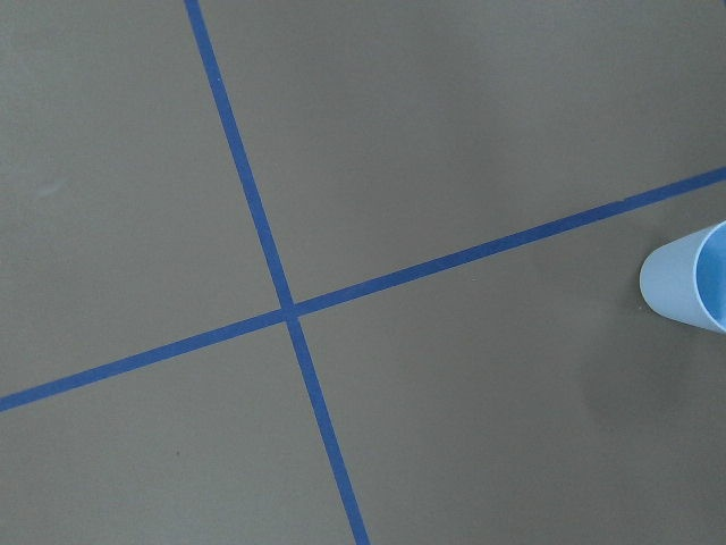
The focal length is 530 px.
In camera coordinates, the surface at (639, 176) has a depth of 41 cm.
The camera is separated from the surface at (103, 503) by 39 cm.
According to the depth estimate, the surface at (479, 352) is 40 cm from the camera.
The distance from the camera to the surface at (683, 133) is 41 cm.
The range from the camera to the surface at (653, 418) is 41 cm.
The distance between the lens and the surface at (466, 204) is 40 cm.
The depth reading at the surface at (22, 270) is 39 cm.
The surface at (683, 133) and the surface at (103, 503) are 52 cm apart.
